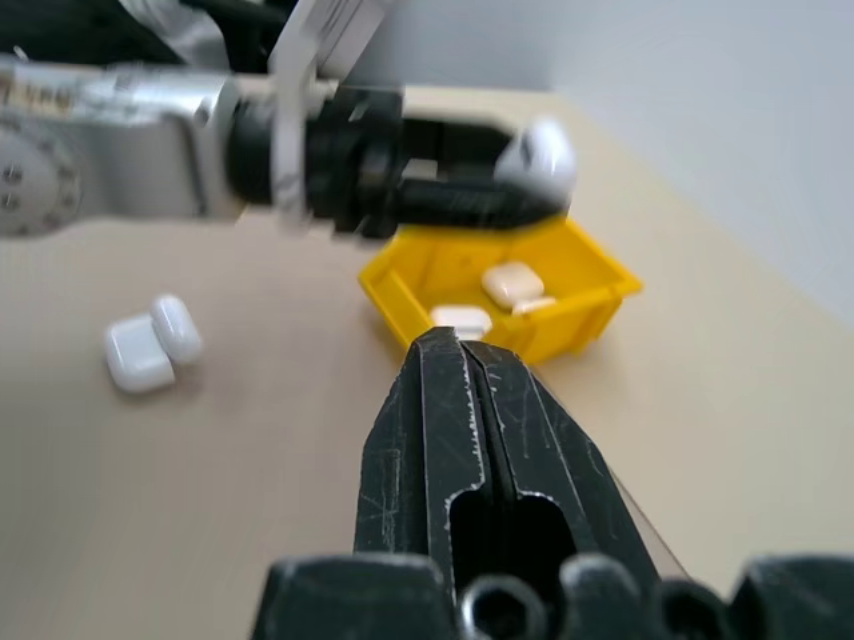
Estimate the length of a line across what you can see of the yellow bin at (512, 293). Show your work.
Physical size ≈ 19.9 cm
Opposite edges: (374, 302), (640, 285)
Size in the image = √((640 - 374)² + (302 - 285)²) = 267 px
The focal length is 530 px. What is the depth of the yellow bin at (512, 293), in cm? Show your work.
Distance = focal length · physical size / size in the image = 530 · 19.9 / 267 = 39.5 cm
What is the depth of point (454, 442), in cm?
6.3
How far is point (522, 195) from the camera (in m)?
0.218
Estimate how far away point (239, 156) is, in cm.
22.7
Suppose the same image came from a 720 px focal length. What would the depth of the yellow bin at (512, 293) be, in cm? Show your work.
Distance = focal length · physical size / size in the image = 720 · 19.9 / 267 = 53.7 cm
